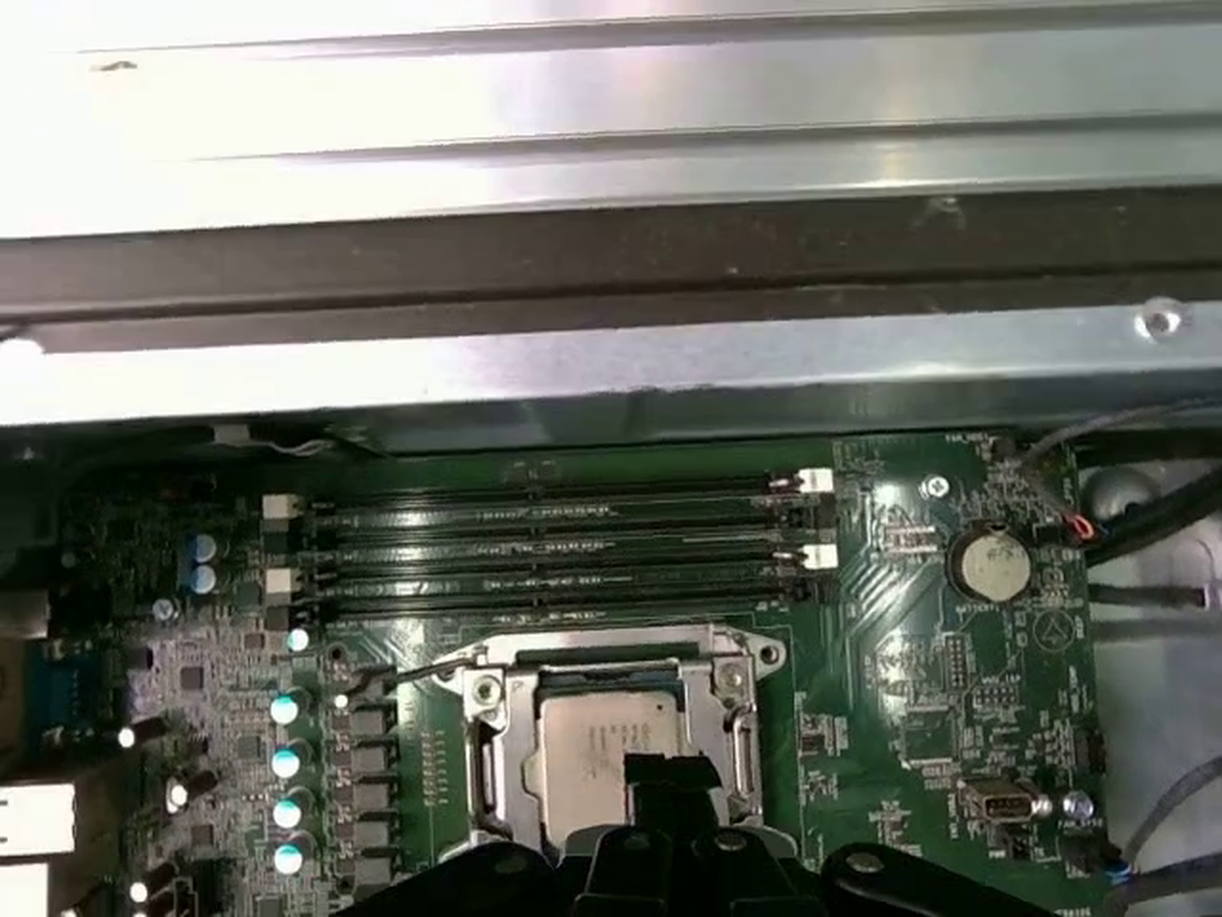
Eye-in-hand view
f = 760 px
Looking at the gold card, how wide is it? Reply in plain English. I can't answer that: there isn't a gold card in the photo.
Tell me the width of the coin battery in the real world. Reply in plain English. Somewhere near 24 millimeters.
